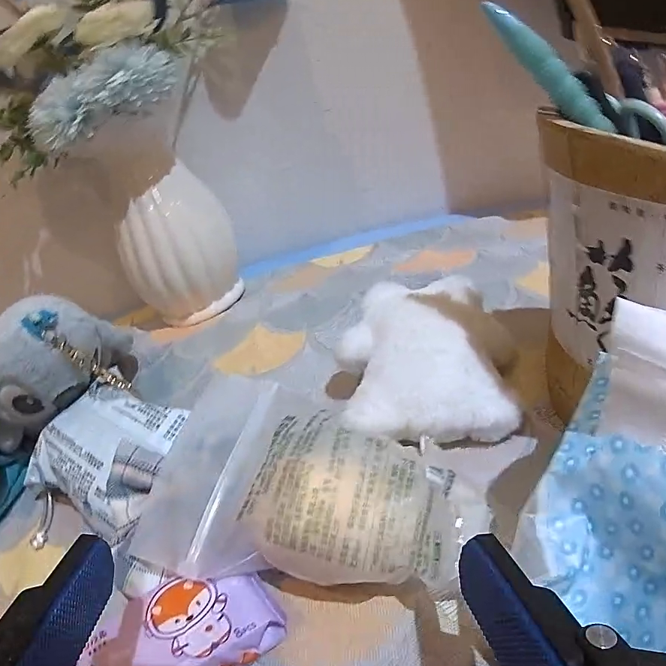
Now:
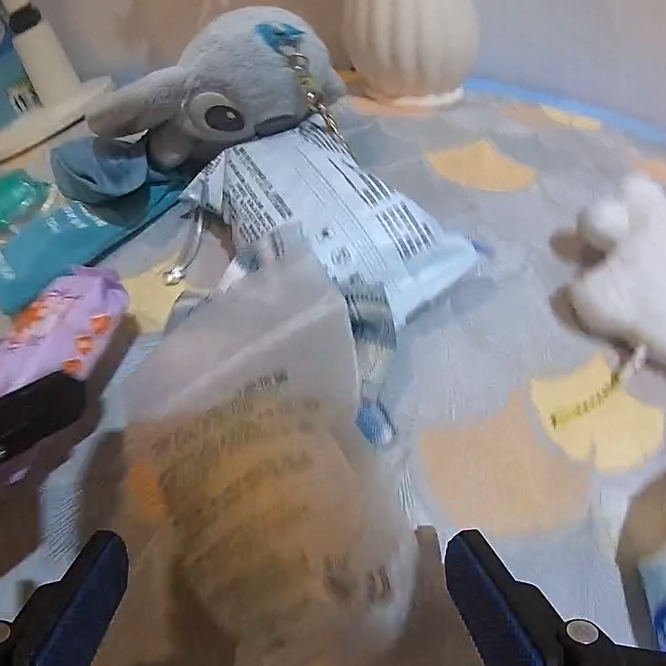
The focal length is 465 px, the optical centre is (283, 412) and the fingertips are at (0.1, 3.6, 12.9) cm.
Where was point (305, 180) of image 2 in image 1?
[104, 432]
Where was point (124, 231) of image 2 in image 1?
out of view
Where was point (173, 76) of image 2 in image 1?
out of view
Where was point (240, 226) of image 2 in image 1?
[72, 490]
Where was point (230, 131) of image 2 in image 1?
[36, 412]
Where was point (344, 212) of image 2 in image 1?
[138, 445]
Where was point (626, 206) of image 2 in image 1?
[367, 323]
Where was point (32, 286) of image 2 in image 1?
out of view
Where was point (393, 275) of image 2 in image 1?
[189, 484]
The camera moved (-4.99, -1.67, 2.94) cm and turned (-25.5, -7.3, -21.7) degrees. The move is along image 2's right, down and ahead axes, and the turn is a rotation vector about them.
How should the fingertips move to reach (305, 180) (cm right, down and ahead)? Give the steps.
In image 1: (104, 432)
Lens distortion: too large to triangulate
Depth by eye ≈ 15.6 cm
Right of the camera ≈ 0.8 cm
Down from the camera ≈ -8.5 cm
From the fingertips = (right, down, depth) − fingertips = (0.8, -8.5, 15.6) − (0.1, 3.6, 12.9) = (0.7, -12.1, 2.7) cm
Is that point where the fingertips would close? no
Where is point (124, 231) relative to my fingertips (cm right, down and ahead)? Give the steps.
In image 1: out of view, so can't triangulate
Depth by eye ≈ 21.8 cm
Right of the camera ≈ -8.2 cm
Down from the camera ≈ -9.4 cm
From the fingertips = (right, down, depth) − fingertips = (-8.2, -9.4, 21.8) − (0.1, 3.6, 12.9) = (-8.3, -13.0, 8.9) cm
Is that point where the fingertips would close? no
